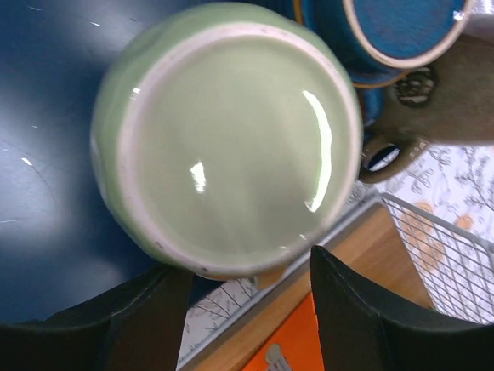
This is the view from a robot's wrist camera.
Operator: If the next step is grabbing the handle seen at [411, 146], which way, left or right in the camera image, should the gripper head?
[a] left
[b] right
Robot: b
Operator: Does the dark blue mug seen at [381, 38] fall short of being as close to the camera as the handle?
[a] no
[b] yes
Robot: a
Operator: If the hand sits mid-frame, which side of it, right or left, has less room to spare because of the handle?
[a] left
[b] right
Robot: b
Operator: When laying out callouts, which side of the dark blue mug, right or left, is nearer the gripper?
[a] right
[b] left
Robot: b
Operator: A rangefinder aimed at the handle accidentally measured the dark blue mug instead. Is the resulting reading for the handle too high or too low?
[a] too low
[b] too high
Robot: a
Operator: If you stood in front of the camera looking at it, would the dark blue mug be on your left?
[a] yes
[b] no
Robot: a
